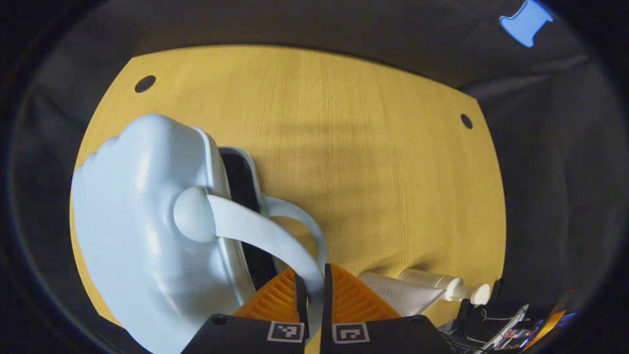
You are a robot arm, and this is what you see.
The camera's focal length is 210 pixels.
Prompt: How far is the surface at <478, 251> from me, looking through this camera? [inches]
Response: That's 14.5 inches.

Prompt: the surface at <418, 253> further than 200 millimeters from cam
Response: Yes

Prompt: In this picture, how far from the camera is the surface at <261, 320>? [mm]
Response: That's 67 millimeters.

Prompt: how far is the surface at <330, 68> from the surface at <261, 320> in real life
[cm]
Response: ~46.9 centimeters

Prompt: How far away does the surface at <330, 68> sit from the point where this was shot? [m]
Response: 0.392 meters or so.

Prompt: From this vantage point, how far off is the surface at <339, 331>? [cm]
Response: Maybe 6.2 centimeters.

